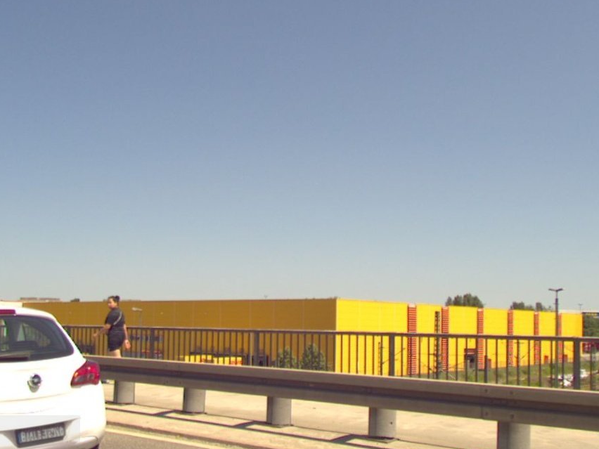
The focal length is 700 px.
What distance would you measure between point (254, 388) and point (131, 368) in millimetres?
2793

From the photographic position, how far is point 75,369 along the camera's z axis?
4.60 m

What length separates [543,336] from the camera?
28.9 ft

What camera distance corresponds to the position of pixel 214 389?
784cm

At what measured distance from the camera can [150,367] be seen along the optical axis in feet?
17.6

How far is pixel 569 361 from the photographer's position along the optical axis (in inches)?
339

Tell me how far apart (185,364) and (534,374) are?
4.32 meters

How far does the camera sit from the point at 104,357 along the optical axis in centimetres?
494

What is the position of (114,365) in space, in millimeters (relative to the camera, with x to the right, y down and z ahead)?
(-1336, 988, 4894)

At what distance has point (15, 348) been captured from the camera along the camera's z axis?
4.50 meters

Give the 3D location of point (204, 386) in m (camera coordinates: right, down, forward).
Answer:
(-1.07, 1.77, 7.70)

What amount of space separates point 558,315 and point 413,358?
43.4m

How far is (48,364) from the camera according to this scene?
4.46 meters

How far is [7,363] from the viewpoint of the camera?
14.3 ft

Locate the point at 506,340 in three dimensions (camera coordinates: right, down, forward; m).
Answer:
(2.61, 1.45, 9.08)

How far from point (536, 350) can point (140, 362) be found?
220 inches
